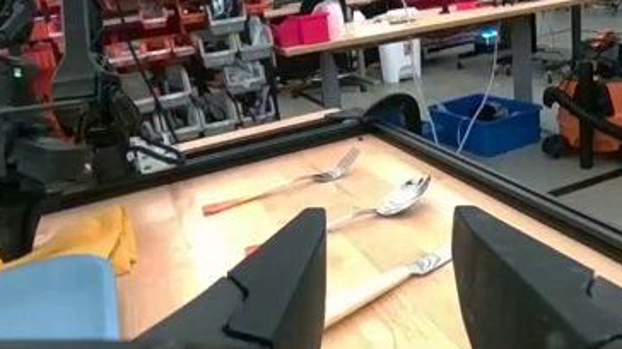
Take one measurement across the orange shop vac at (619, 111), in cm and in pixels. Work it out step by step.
True size ≈ 53.8 cm
Opposite edges: (619, 36), (619, 156)
Size in the image = 156 − 36 = 120 px
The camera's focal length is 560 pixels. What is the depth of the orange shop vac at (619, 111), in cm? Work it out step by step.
Depth = focal length × true size ÷ size in the image = 560 × 53.8 ÷ 120 = 251.1 cm
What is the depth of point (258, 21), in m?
2.301
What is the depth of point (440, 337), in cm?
37.8
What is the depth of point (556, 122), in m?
3.058
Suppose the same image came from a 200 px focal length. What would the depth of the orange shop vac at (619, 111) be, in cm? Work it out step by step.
Depth = focal length × true size ÷ size in the image = 200 × 53.8 ÷ 120 = 89.7 cm
